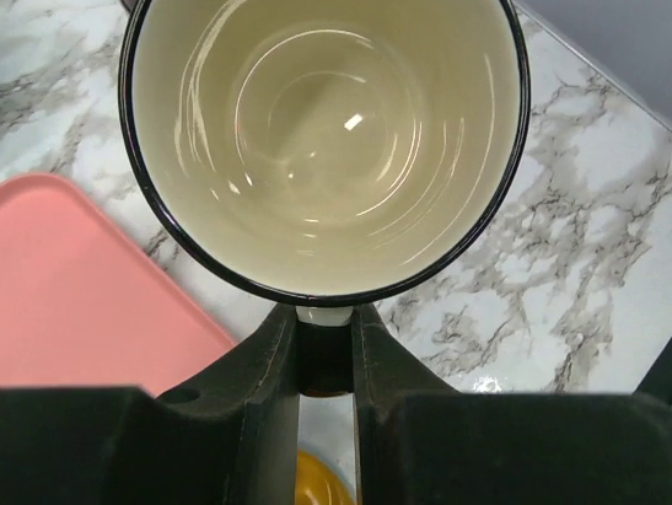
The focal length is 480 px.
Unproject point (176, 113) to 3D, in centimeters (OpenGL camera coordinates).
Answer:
(-4.0, 3.4, -11.9)

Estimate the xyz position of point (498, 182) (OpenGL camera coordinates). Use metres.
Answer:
(0.039, 0.017, -0.115)

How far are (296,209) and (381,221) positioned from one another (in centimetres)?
2.4

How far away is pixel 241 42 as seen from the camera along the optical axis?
0.13 meters

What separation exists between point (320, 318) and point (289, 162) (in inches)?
1.87

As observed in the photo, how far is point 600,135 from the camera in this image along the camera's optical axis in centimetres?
40.3

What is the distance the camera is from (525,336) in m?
0.34

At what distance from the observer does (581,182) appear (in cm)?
38.6

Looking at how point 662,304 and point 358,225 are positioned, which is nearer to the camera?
point 358,225

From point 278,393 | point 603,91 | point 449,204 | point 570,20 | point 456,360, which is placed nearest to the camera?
point 278,393

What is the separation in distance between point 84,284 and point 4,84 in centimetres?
17.6

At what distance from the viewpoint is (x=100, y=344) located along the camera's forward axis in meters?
0.31

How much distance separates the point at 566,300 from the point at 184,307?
0.893 ft

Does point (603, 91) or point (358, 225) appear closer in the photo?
point (358, 225)

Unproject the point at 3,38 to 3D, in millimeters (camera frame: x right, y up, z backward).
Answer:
(-260, 167, -376)

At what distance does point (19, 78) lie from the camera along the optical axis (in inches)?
14.43

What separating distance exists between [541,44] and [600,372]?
0.29 metres

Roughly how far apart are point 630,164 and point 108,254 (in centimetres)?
41.6

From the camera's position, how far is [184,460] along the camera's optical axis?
3.4cm

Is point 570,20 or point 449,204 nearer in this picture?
point 449,204

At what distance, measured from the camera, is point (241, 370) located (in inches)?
3.46

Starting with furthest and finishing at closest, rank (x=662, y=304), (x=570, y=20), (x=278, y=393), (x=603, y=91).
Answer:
(x=570, y=20), (x=603, y=91), (x=662, y=304), (x=278, y=393)

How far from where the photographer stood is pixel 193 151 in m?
0.12
